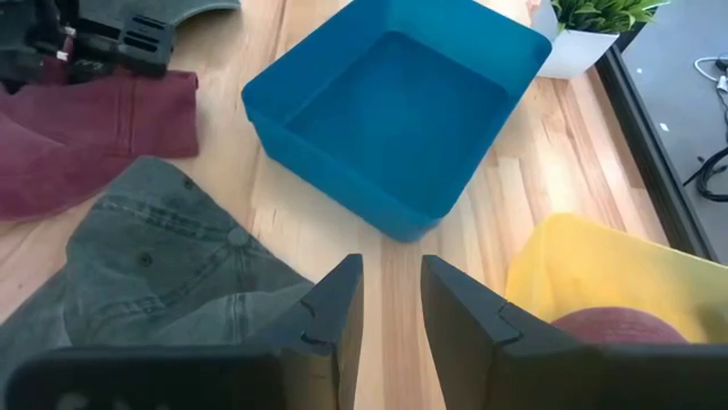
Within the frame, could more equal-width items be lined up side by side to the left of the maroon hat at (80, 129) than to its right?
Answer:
No.
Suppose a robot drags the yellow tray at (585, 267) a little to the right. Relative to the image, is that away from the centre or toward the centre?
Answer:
Away from the centre.
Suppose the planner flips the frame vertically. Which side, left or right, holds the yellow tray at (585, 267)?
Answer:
Right.
